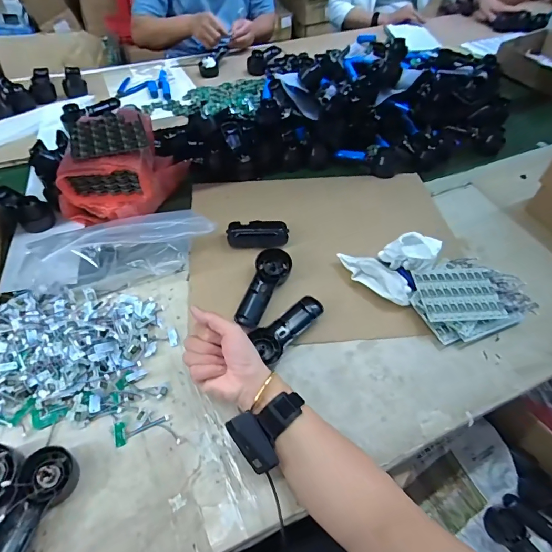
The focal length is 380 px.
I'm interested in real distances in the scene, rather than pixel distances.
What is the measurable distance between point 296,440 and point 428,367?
0.819 feet

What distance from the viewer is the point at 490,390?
0.552 m

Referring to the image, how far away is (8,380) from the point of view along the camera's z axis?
492mm

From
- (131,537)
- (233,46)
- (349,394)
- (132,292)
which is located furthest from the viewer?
(233,46)

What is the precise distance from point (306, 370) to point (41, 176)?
0.662 m

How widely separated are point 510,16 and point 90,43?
65.26 inches

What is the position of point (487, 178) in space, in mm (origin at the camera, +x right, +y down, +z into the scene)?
(542, -249, 995)

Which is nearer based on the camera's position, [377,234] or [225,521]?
[225,521]

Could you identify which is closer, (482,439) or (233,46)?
(482,439)

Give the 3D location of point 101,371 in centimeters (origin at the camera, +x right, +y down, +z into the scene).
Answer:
(-24.3, 13.4, 51.0)

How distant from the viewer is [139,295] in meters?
0.609

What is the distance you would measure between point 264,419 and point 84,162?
50.4 centimetres

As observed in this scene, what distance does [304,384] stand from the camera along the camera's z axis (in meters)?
0.537

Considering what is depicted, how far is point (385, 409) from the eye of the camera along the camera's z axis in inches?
20.70

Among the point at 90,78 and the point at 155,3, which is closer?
the point at 90,78

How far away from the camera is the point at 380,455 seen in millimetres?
487

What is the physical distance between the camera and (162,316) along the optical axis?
1.946 ft

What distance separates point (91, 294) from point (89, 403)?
0.190m

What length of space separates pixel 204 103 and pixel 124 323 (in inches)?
28.04

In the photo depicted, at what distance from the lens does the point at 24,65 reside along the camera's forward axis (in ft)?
4.952

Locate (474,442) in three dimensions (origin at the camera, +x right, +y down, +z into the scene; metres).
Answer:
(0.421, 0.353, 0.801)

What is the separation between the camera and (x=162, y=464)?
1.502ft

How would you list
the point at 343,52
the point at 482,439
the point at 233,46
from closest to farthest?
the point at 482,439 < the point at 343,52 < the point at 233,46
